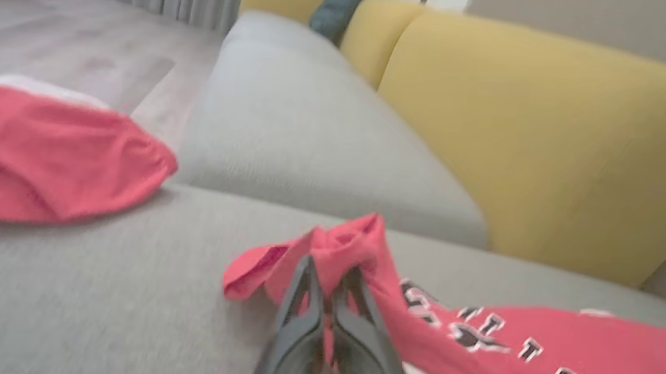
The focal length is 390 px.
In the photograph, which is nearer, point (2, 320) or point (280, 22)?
point (2, 320)

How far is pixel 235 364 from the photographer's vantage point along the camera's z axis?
0.22 m

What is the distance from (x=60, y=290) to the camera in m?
0.23

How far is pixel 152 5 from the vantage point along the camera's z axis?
10.894 ft

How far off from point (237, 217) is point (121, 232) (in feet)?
0.35

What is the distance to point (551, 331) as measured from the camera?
294mm

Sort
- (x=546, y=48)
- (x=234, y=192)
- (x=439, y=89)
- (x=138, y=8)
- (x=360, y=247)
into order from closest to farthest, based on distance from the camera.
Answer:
(x=360, y=247) → (x=234, y=192) → (x=546, y=48) → (x=439, y=89) → (x=138, y=8)

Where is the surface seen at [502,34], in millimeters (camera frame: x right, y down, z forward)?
(412, -370, 991)

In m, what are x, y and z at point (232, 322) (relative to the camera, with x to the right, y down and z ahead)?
(-0.067, 0.090, 0.247)

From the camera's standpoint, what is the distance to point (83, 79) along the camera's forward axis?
5.015 feet

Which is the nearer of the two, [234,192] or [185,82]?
[234,192]

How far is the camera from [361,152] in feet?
2.34

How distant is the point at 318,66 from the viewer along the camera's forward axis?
4.463 ft

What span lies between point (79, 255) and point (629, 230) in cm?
79.2

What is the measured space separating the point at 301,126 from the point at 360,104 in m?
0.38

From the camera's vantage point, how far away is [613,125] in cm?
61.1

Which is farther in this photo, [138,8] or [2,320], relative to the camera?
[138,8]

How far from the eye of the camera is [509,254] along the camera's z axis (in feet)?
2.36

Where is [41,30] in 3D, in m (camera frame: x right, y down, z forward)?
(-1.410, -0.760, 1.894)

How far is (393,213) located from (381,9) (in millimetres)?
1510

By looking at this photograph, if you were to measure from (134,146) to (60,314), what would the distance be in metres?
0.18

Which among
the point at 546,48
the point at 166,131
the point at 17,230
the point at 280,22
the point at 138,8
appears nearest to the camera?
the point at 17,230

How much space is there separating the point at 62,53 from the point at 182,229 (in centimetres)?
185.2
